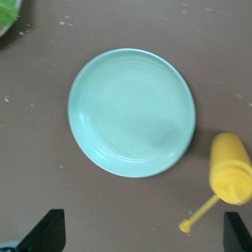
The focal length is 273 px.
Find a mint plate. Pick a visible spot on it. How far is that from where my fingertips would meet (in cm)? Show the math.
Where the fingertips would meet: pixel (146, 217), depth: about 16.4 cm
Mint plate: pixel (131, 111), depth: about 43.1 cm
Forward = object depth - fingertip depth = 43.1 - 16.4 = 26.7 cm
Right of the fingertips: about -4.2 cm
Down from the fingertips: about -7.0 cm
Distance = sqrt(forward^2 + right^2 + down^2) = sqrt(26.7^2 + (-4.2)^2 + (-7.0)^2) = 27.9 cm
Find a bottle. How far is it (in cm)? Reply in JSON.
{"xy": [233, 167], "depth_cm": 27.7}
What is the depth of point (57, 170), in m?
0.484
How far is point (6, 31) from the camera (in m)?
0.450
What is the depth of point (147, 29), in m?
0.408
